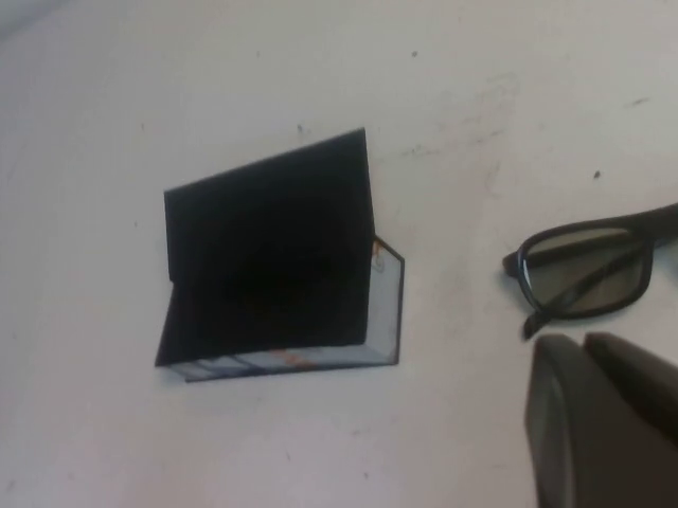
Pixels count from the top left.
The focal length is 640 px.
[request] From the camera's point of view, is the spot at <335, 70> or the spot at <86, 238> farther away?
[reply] the spot at <86, 238>
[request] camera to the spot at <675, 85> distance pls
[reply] 35.8 cm
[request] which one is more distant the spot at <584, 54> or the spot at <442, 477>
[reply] the spot at <584, 54>
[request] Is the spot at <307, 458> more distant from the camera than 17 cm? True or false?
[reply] true
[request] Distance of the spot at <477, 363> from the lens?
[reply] 35.5 cm
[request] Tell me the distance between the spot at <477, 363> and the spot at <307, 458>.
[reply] 11.6 cm
